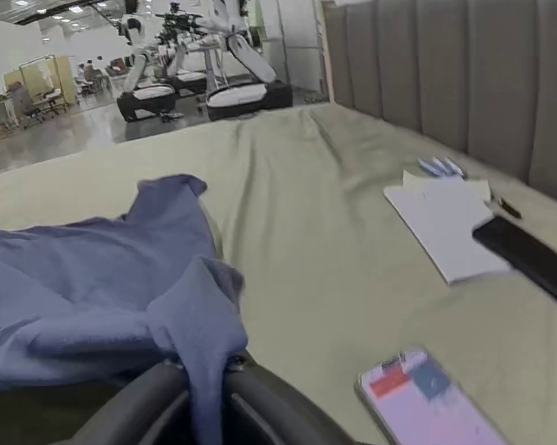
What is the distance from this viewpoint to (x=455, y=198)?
46.8 cm

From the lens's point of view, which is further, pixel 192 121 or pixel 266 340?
pixel 192 121

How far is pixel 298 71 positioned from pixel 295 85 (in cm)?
23.7

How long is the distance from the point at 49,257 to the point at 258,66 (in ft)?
8.178

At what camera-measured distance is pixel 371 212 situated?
0.464 meters

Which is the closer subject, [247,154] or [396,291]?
[396,291]

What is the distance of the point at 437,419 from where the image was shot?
0.202 meters

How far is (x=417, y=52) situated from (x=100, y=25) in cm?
824.1

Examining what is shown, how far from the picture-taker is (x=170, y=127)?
3.121 meters

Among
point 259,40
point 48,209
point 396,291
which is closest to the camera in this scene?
point 396,291

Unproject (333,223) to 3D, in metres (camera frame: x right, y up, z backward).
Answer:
(0.076, -0.002, -0.448)

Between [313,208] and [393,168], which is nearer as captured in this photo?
[313,208]

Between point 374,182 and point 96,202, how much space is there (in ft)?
1.708

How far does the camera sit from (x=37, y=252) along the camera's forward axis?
402 millimetres

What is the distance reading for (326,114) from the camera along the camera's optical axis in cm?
96.9

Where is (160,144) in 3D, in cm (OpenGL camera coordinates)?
(-33.7, 22.5, -88.3)

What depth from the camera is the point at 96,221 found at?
1.570 ft

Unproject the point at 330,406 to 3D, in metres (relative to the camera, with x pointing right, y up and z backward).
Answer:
(0.046, -0.141, -0.231)

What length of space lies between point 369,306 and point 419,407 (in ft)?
0.391

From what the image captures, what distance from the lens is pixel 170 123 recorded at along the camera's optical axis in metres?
3.290

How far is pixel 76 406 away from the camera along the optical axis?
0.715 ft

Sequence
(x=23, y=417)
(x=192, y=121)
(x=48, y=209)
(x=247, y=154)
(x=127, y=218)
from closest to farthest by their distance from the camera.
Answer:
(x=23, y=417), (x=127, y=218), (x=48, y=209), (x=247, y=154), (x=192, y=121)

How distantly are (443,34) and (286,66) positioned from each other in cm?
399.0
